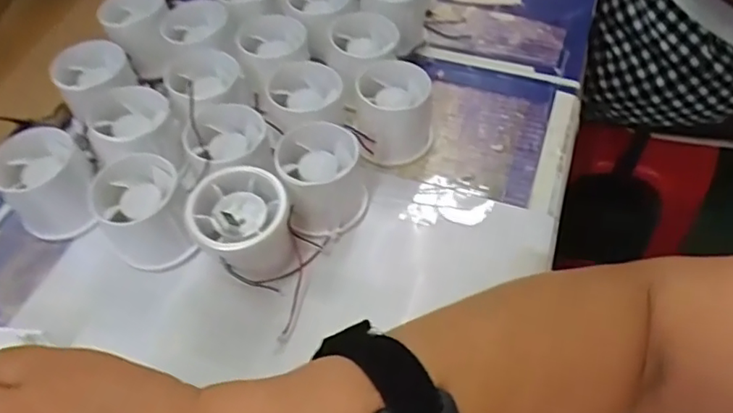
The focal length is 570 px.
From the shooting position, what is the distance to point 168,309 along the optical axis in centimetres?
33.5

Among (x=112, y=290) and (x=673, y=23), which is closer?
(x=112, y=290)

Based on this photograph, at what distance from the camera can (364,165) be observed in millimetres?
406

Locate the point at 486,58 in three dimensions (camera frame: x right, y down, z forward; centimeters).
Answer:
(9.9, -12.3, 47.2)

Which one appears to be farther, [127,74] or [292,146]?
[127,74]

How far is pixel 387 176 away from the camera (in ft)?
1.30

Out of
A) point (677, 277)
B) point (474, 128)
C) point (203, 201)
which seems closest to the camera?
point (677, 277)

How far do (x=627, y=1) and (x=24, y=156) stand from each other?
0.64m

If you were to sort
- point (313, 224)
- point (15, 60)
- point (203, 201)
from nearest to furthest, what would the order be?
point (203, 201) → point (313, 224) → point (15, 60)

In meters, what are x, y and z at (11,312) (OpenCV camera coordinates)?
(-0.214, 0.064, 0.343)

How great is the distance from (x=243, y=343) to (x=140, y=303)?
0.227 feet

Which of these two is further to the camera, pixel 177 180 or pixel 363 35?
pixel 363 35

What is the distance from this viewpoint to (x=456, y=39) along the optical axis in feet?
1.58

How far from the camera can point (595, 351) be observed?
0.25 metres

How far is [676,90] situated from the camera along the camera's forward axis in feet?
2.26

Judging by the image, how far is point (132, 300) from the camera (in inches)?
13.42

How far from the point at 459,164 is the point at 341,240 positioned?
4.20 inches

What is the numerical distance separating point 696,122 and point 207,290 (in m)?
0.67

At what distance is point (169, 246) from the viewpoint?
350mm

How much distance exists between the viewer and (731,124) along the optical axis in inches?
28.74

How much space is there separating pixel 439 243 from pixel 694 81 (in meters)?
0.49

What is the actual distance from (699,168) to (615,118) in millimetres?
182

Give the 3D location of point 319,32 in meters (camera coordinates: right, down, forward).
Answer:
(-0.036, -0.131, 0.428)
